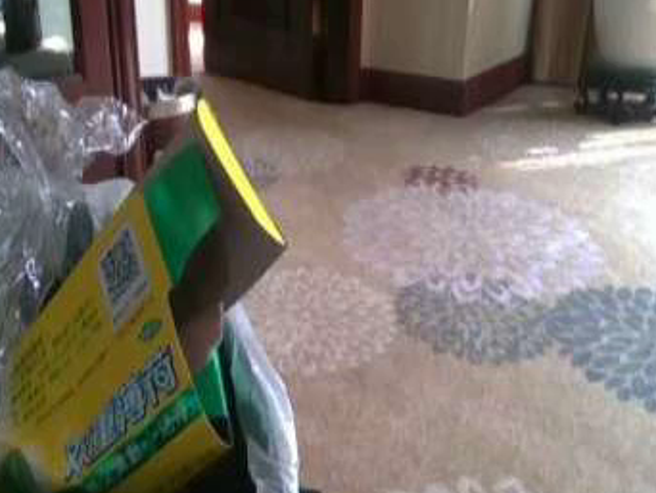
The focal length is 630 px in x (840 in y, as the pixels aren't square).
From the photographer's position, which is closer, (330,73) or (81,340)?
(81,340)

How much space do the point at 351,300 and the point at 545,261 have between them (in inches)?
17.30

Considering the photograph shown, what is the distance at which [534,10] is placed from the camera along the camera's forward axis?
2.72m

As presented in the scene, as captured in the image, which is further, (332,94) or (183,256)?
(332,94)

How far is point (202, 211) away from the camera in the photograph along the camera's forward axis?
159mm

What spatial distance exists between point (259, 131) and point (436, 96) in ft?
2.19

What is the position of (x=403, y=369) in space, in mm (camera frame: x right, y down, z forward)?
(121, 152, 1044)

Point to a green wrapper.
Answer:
(102,390)

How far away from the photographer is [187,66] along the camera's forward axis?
5.744 feet

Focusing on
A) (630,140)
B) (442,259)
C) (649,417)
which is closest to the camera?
(649,417)

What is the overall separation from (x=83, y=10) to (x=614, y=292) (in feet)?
3.40

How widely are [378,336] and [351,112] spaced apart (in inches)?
52.25

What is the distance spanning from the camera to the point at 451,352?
1092 mm

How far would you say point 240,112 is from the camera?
7.734ft

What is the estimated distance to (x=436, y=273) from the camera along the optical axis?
4.373 feet

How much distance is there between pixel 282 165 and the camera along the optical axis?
1.87 m

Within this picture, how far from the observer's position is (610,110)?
2.33 m

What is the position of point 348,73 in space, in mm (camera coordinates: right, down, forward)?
(66, -487, 2433)
